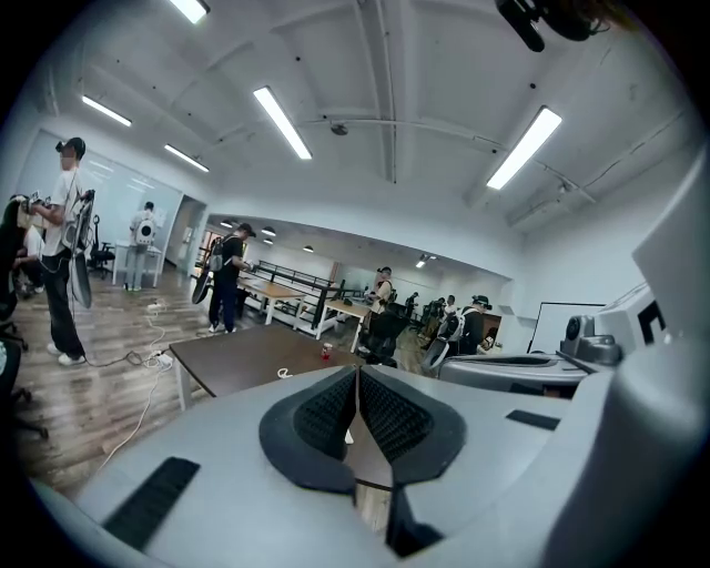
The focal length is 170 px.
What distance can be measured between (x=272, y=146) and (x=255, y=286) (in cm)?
305.2

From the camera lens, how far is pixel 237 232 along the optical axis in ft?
6.61

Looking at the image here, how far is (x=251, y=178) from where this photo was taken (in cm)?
366.7

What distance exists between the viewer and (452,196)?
2752 mm

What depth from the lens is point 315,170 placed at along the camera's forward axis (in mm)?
3301

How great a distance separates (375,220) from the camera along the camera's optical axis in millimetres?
3016

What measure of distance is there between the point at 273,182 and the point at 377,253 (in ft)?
11.42

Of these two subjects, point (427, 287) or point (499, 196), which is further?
point (427, 287)

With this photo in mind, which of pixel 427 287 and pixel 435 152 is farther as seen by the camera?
pixel 427 287

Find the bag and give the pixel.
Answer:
[284, 374]

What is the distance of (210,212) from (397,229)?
5.44 m

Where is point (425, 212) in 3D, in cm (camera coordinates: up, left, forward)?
(132.5, -128.1, 284.8)

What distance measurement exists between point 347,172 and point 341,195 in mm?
575

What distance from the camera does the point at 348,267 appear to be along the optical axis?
202.44 inches

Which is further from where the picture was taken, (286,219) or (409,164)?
(286,219)

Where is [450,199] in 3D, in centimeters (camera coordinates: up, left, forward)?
(161.7, -180.5, 275.7)

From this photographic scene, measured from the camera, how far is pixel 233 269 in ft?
6.35

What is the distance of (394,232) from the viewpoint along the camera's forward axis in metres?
2.94
